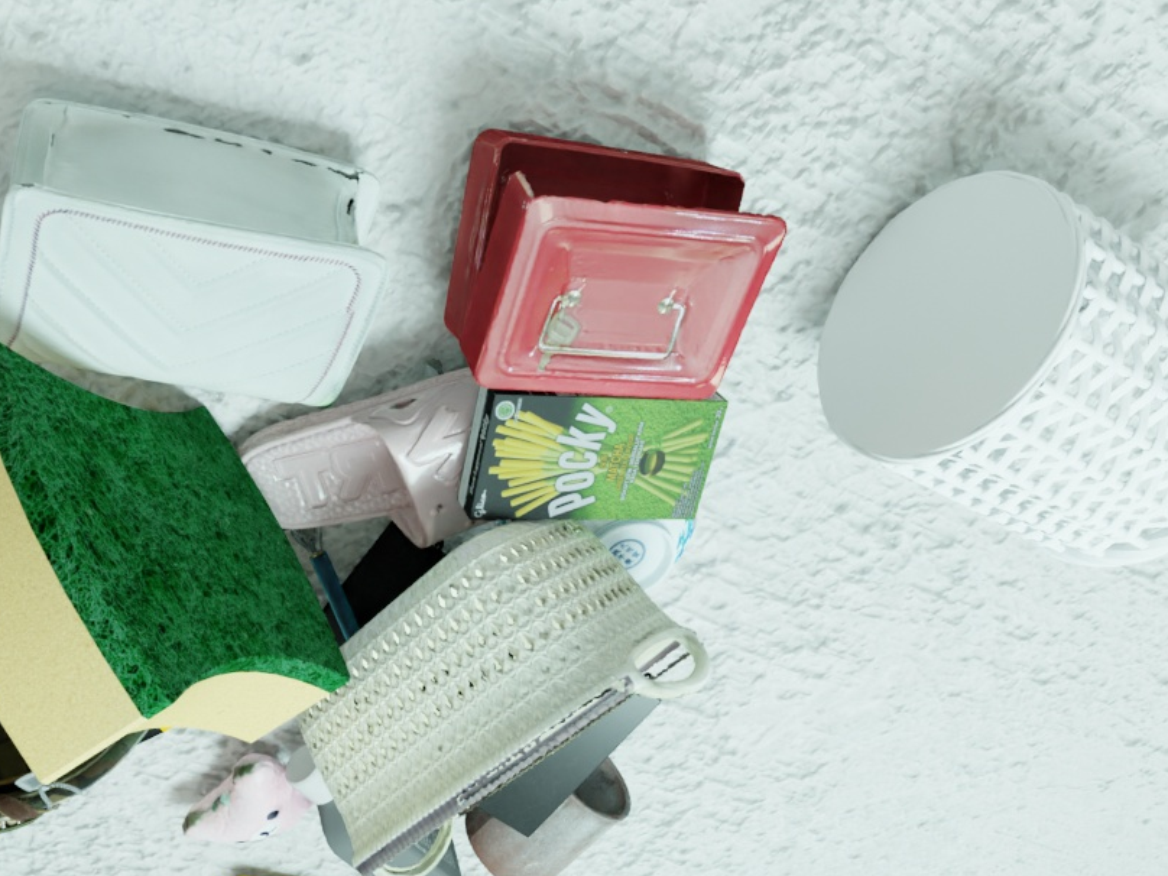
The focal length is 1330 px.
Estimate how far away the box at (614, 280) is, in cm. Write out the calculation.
Opposite edges: (450, 265), (773, 263)
Actual span: about 18.3 cm
Span in the image = sqrt((773 - 450)^2 + (265 - 263)^2) = 323 px
Distance = focal length * actual span / span in the image = 1330 * 18.3 / 323 = 75.4 cm
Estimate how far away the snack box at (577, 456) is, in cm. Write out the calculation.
Opposite edges: (466, 454), (712, 459)
Actual span: about 14.5 cm
Span in the image = sqrt((712 - 466)^2 + (459 - 454)^2) = 246 px
Distance = focal length * actual span / span in the image = 1330 * 14.5 / 246 = 78.4 cm
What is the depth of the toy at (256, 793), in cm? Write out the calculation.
Opposite edges: (187, 836), (283, 763)
Actual span: about 9.3 cm
Span in the image = sqrt((283 - 187)^2 + (836 - 763)^2) = 121 px
Distance = focal length * actual span / span in the image = 1330 * 9.3 / 121 = 102.2 cm
